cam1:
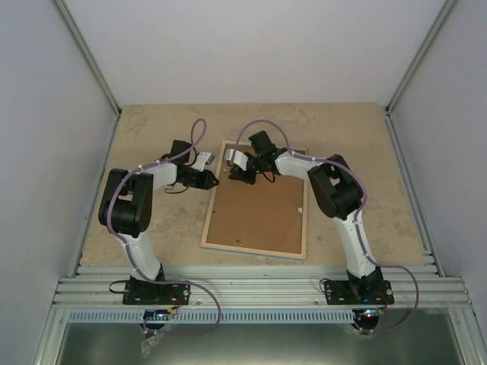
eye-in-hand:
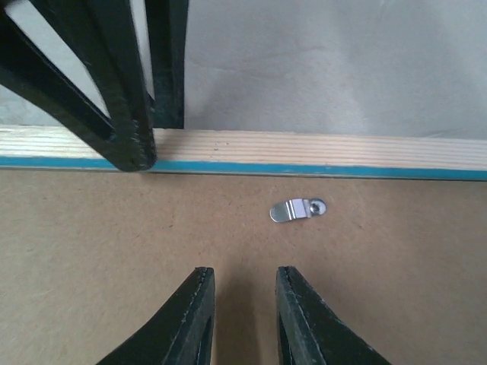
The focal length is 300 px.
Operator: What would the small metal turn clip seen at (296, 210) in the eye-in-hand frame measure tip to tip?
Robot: End to end, the small metal turn clip seen at (296, 210) in the eye-in-hand frame spans about 2.3 cm.
